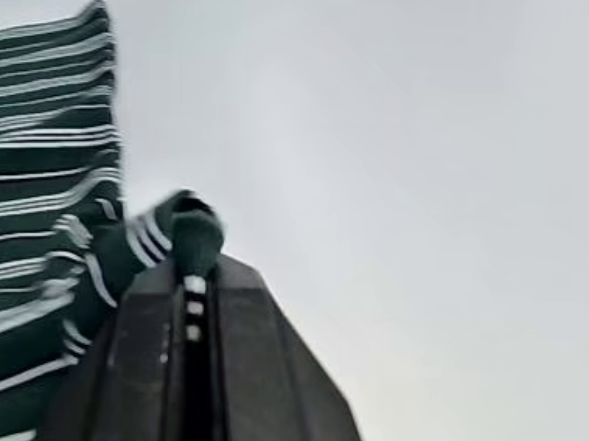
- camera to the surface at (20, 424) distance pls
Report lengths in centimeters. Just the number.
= 12.5
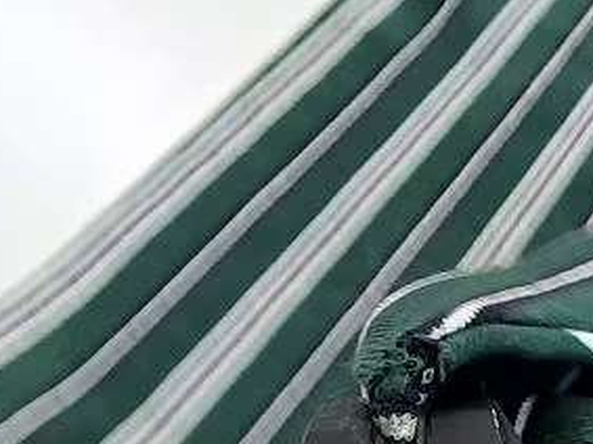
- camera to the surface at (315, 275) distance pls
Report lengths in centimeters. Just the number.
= 17.9
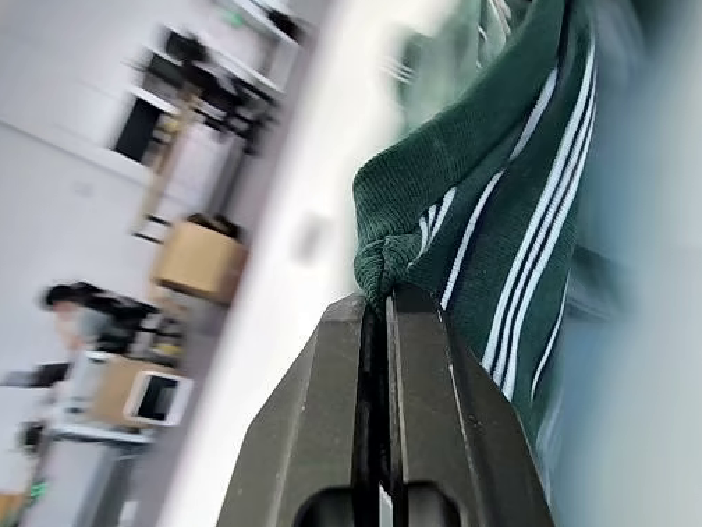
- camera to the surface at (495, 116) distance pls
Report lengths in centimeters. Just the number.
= 11.8
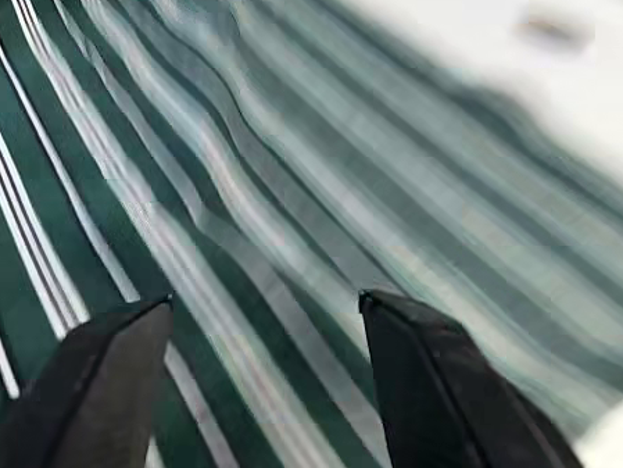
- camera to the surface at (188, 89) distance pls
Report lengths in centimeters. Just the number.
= 23.6
